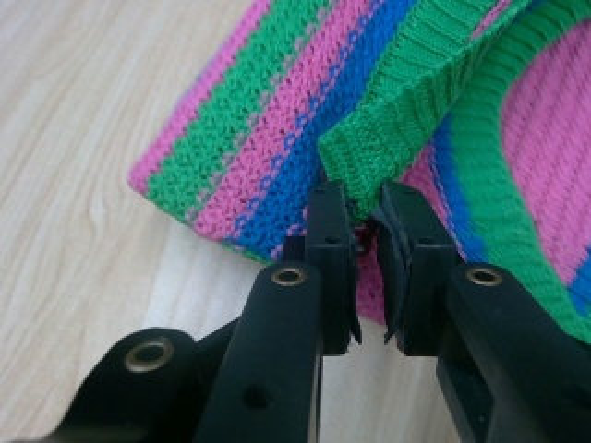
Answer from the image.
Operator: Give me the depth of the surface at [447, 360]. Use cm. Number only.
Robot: 7.5
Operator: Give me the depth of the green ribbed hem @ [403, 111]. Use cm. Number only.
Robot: 10.4
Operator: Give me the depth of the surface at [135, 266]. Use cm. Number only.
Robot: 15.1
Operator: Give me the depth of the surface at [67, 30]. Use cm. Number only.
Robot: 21.9
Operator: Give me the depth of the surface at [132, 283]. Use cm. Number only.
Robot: 14.9
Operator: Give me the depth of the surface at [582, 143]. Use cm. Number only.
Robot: 11.8
